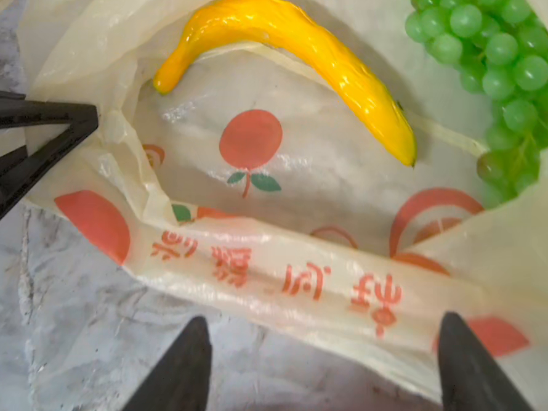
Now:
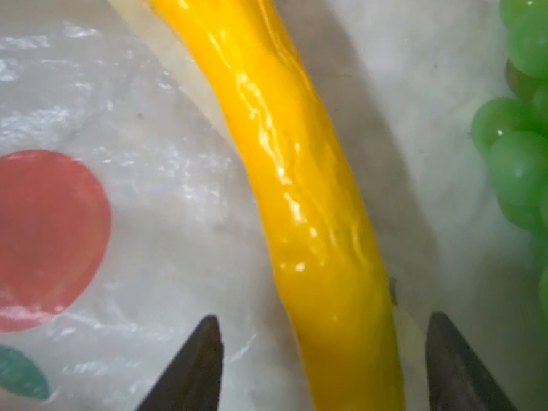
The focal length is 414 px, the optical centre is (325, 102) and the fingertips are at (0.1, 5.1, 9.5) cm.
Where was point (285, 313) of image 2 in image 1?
[358, 131]
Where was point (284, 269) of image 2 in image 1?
[361, 113]
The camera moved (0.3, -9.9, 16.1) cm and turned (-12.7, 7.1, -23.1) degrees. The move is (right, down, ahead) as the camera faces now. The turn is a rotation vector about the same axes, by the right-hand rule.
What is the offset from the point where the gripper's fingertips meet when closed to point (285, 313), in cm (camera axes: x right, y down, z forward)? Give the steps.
Match in image 1: (358, 131)
Lens distortion: small
Without the rotation = (358, 131) rotated by (12.7, -7.1, 23.1) degrees = (312, 42)
Disparity in y = 42 - 313 = -271 px
Pixels from centre = 42 - 102 = -60 px
Depth = (focal length × move down - pixels from centre × move ahead) / disparity = (414 × (-9.9) - (-60) × 16.1) / (-271) = (-4098.6 - (-966)) / (-271) = -3132.6 / (-271) = 11.6 cm
Right of the camera ≈ -1.1 cm
Down from the camera ≈ 5.5 cm
From the fingertips = (right, down, depth) - fingertips = (-1.1, 5.5, 11.6) - (0.1, 5.1, 9.5) = (-1.2, 0.4, 2.1) cm
Would the fingertips close on that exact spot? no
